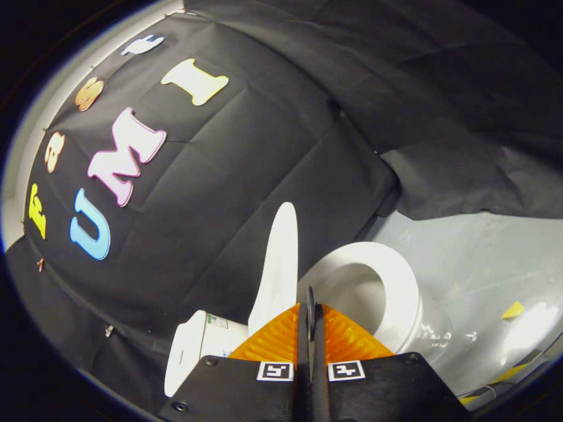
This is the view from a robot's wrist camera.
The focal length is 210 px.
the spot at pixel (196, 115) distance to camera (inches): 25
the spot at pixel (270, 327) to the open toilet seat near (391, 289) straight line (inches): 9
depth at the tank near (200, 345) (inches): 14
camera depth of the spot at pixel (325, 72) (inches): 24
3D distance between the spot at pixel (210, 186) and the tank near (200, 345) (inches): 21
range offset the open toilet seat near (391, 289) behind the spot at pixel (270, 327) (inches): 6
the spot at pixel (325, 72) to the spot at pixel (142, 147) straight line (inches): 29
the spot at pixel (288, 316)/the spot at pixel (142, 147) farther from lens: spot at pixel (142, 147)
